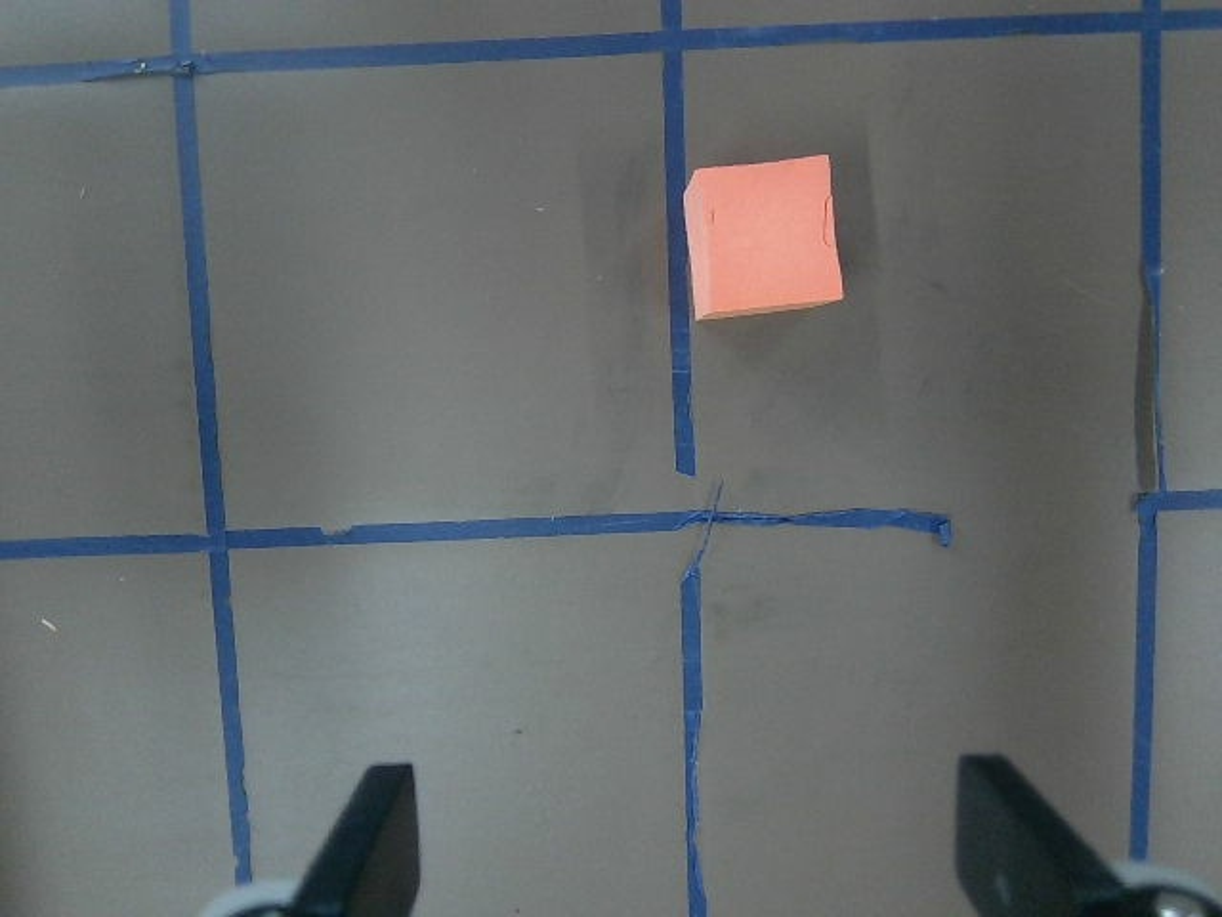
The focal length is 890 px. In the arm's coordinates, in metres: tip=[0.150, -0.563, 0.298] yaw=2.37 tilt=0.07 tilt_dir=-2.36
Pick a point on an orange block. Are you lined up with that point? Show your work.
Orange block: pixel (760, 220)
Going straight down, the gripper lands at: (643, 555)
Error right in the image ≈ 0.053 m
Error up in the image ≈ 0.156 m
Image right, in the arm's axes = (cos(yaw), sin(yaw)) = (cos(2.37), sin(2.37)) = (-0.717, 0.697)
Image up, in the arm's axes = (-sin(yaw), cos(yaw)) = (-0.697, -0.717)
Move = error right × image right + error up × image up = 0.053 × (-0.717, 0.697) + 0.156 × (-0.697, -0.717) = (-0.147, -0.075) m
Goal = tip + move = (0.150, -0.563) + (-0.147, -0.075) = (0.003, -0.638) m
Length of the move = √((-0.147)² + (-0.075)²) = 0.165 m
Lined up (within 0.02 m)? 0.165 ≥ 0.02, so no
